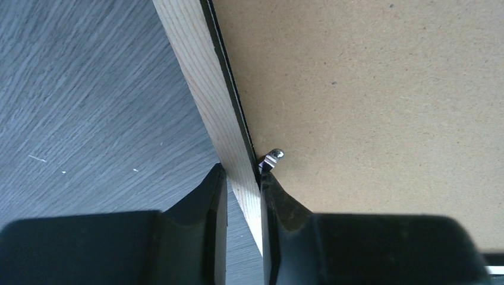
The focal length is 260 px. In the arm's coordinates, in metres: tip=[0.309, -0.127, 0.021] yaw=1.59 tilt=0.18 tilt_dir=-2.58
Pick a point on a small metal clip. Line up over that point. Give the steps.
Small metal clip: at (268, 160)
Where the gripper would land: (246, 174)
Gap right in the image ≈ 0.012 m
Gap up in the image ≈ 0.014 m
Image right, in the arm's axes = (cos(yaw), sin(yaw)) = (cos(1.59), sin(1.59)) = (-0.019, 1.000)
Image up, in the arm's axes = (-sin(yaw), cos(yaw)) = (-1.000, -0.019)
Move = gap right × image right + gap up × image up = 0.012 × (-0.019, 1.000) + 0.014 × (-1.000, -0.019) = (-0.014, 0.012) m
Target = tip + move = (0.309, -0.127) + (-0.014, 0.012) = (0.295, -0.115) m
Length of the move = √((-0.014)² + 0.012²) = 0.018 m
Already lined up (within 0.02 m)? 0.018 < 0.02, so yes
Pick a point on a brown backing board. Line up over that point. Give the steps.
Brown backing board: at (369, 81)
Where the gripper would land: (246, 174)
Gap right in the image ≈ 0.051 m
Gap up in the image ≈ 0.063 m
Image right, in the arm's axes = (cos(yaw), sin(yaw)) = (cos(1.59), sin(1.59)) = (-0.019, 1.000)
Image up, in the arm's axes = (-sin(yaw), cos(yaw)) = (-1.000, -0.019)
Move = gap right × image right + gap up × image up = 0.051 × (-0.019, 1.000) + 0.063 × (-1.000, -0.019) = (-0.064, 0.050) m
Target = tip + move = (0.309, -0.127) + (-0.064, 0.050) = (0.245, -0.077) m
Length of the move = √((-0.064)² + 0.050²) = 0.081 m
Already lined up (within 0.02 m)? 0.081 ≥ 0.02, so no
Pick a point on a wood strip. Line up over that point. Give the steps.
Wood strip: at (180, 13)
Where the gripper would land: (246, 174)
Gap right in the image ≈ -0.020 m
Gap up in the image ≈ 0.088 m
Image right, in the arm's axes = (cos(yaw), sin(yaw)) = (cos(1.59), sin(1.59)) = (-0.019, 1.000)
Image up, in the arm's axes = (-sin(yaw), cos(yaw)) = (-1.000, -0.019)
Move = gap right × image right + gap up × image up = -0.020 × (-0.019, 1.000) + 0.088 × (-1.000, -0.019) = (-0.088, -0.022) m
Target = tip + move = (0.309, -0.127) + (-0.088, -0.022) = (0.221, -0.149) m
Length of the move = √((-0.088)² + (-0.022)²) = 0.091 m
Already lined up (within 0.02 m)? 0.091 ≥ 0.02, so no
